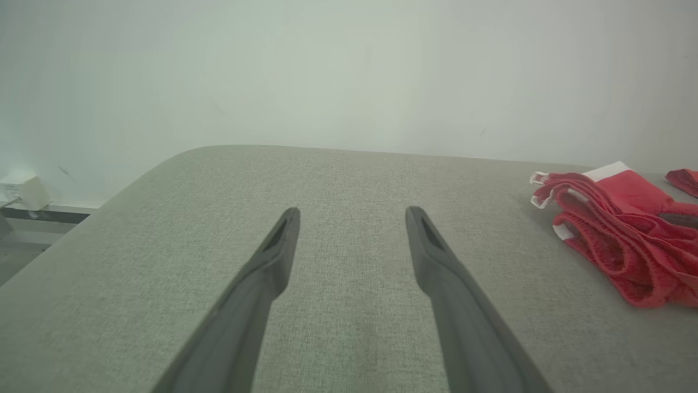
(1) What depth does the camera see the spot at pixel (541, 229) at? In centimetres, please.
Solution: The camera is 27.0 centimetres from the spot at pixel (541, 229).
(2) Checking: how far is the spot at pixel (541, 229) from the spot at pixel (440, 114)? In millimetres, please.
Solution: About 372 millimetres apart.
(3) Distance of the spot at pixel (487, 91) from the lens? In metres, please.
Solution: That's 0.539 metres.
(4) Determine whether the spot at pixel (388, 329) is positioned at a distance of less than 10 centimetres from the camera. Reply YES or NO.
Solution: NO
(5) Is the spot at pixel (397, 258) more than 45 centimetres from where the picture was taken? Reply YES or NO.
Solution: NO
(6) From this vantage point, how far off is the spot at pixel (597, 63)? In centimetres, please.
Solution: That's 50.1 centimetres.
